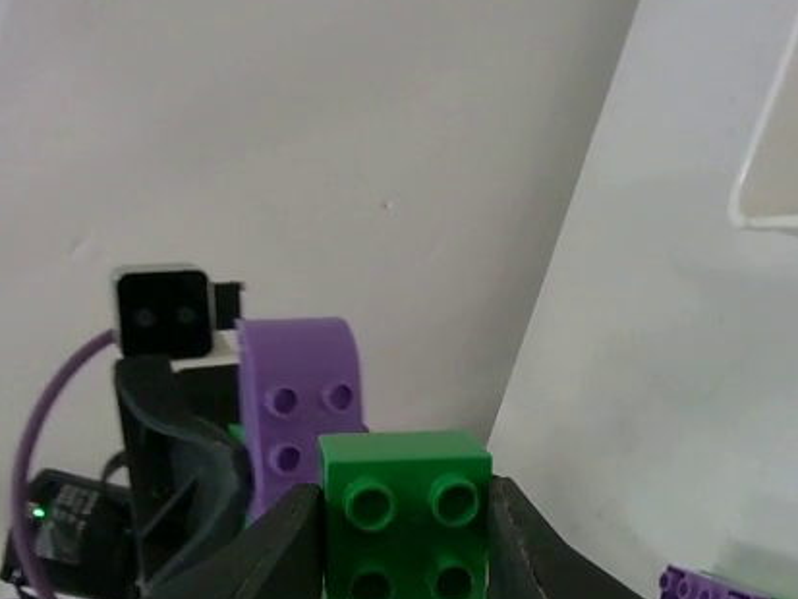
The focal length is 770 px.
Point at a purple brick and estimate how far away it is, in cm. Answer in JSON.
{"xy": [300, 371], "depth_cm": 21.2}
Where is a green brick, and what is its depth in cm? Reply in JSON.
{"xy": [402, 491], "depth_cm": 13.6}
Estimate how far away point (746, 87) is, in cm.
48.5
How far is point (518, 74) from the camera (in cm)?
77.9
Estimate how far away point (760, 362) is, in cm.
39.7
